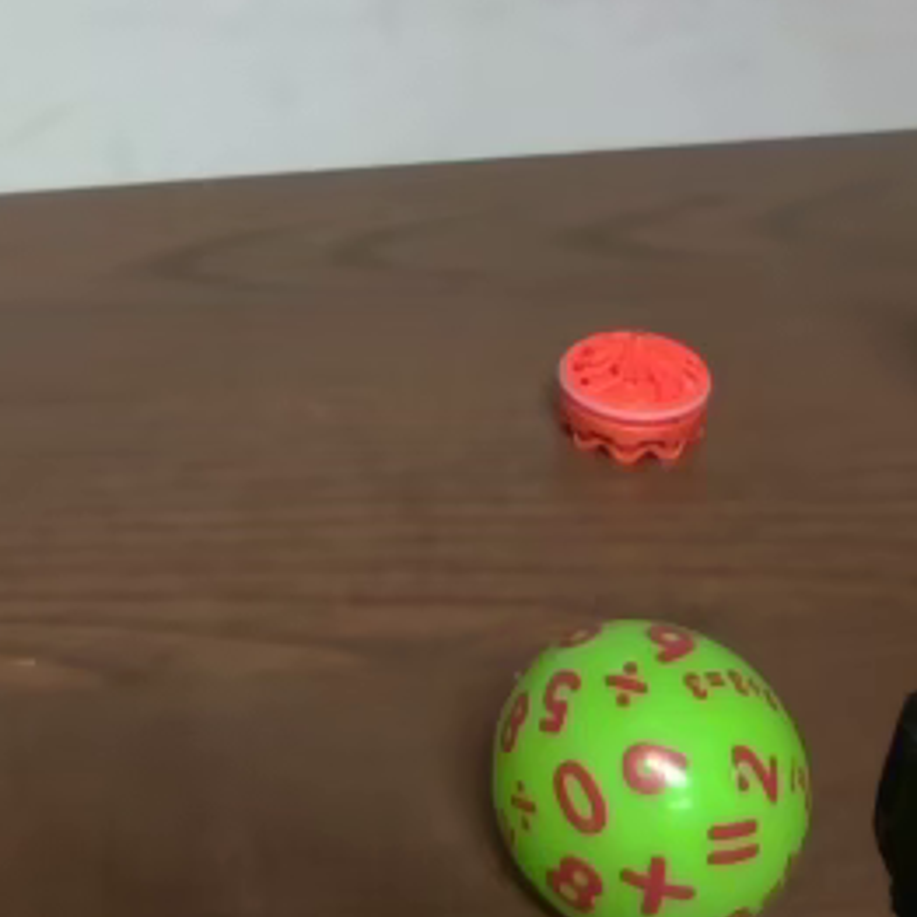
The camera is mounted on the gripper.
Judging by the image, how wide do you think the orange disc is?
(a) 0.049 m
(b) 0.128 m
(c) 0.207 m
(d) 0.079 m
=> (a)
distance from the green ball near [652, 782] to the orange disc near [631, 376]?
(a) 0.198 m
(b) 0.421 m
=> (a)
camera to the orange disc distance pls
(a) 0.047 m
(b) 0.095 m
(c) 0.193 m
(d) 0.392 m
=> (d)
For this image, determine the depth of the green ball.
(a) 0.213 m
(b) 0.141 m
=> (a)
